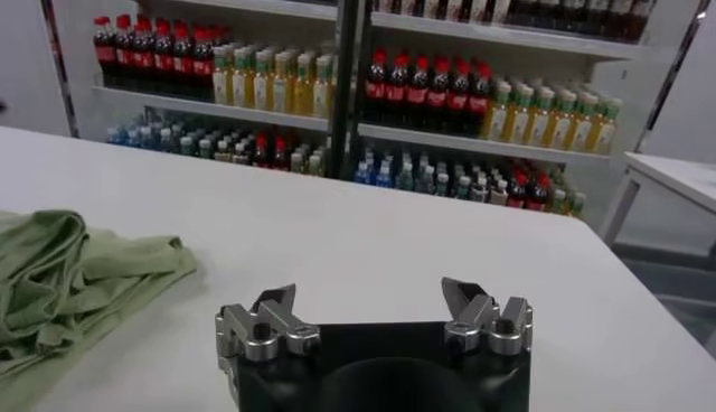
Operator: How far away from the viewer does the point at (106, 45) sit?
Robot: 130.1 centimetres
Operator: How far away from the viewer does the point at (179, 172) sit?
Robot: 58.9 centimetres
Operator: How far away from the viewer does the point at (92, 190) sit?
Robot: 51.0 centimetres
